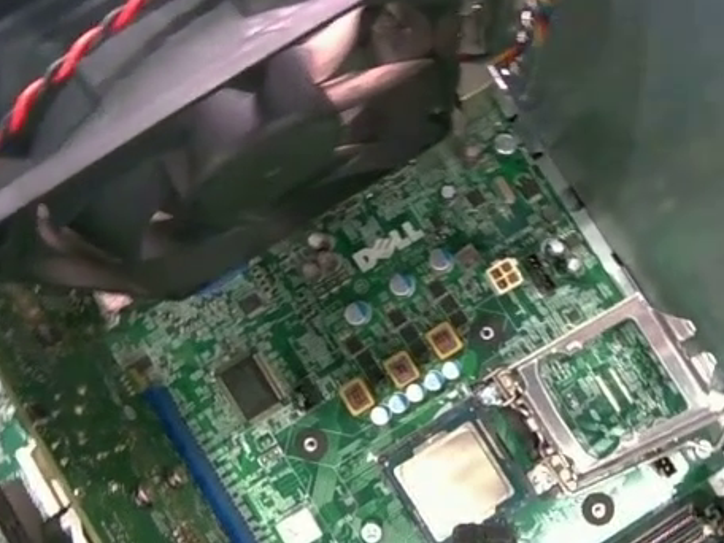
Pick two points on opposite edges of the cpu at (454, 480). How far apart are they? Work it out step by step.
Physical size ≈ 3.4 cm
Endpoints: (412, 501), (497, 459)
Size in the image = sqrt((497 - 412)^2 + (501 - 459)^2) = 95 px
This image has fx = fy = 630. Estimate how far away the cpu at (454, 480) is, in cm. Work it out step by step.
Distance = focal length * physical size / size in the image = 630 * 3.4 / 95 = 22.5 cm
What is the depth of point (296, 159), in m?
0.14
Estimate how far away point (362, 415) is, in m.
0.23
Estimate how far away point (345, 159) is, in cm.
17.7
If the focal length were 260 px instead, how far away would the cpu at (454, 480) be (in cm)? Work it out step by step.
Distance = focal length * physical size / size in the image = 260 * 3.4 / 95 = 9.3 cm
